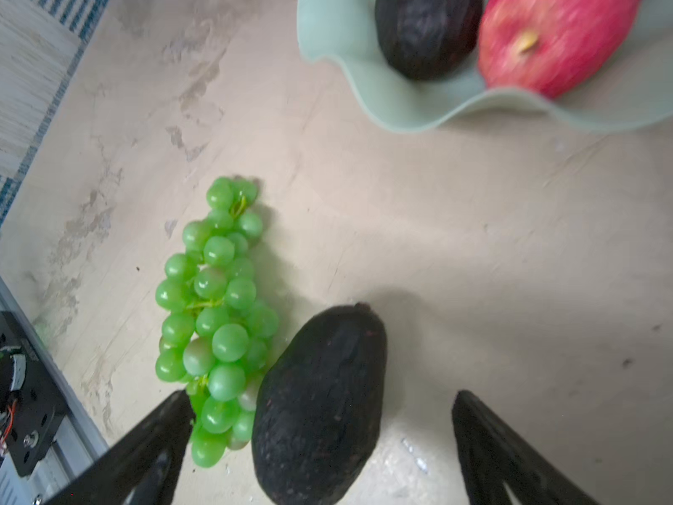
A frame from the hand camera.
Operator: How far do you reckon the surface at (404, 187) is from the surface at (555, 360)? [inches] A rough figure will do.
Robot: It comes to 4in.
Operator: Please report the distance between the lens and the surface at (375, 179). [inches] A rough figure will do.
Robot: About 7in from the camera.
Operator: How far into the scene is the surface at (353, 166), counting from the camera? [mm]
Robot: Roughly 198mm.
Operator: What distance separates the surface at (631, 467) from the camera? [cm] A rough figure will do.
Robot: 12cm, roughly.
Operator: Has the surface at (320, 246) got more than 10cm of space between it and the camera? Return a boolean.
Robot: true
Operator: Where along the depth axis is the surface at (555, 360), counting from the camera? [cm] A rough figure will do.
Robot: I'd estimate 14cm.
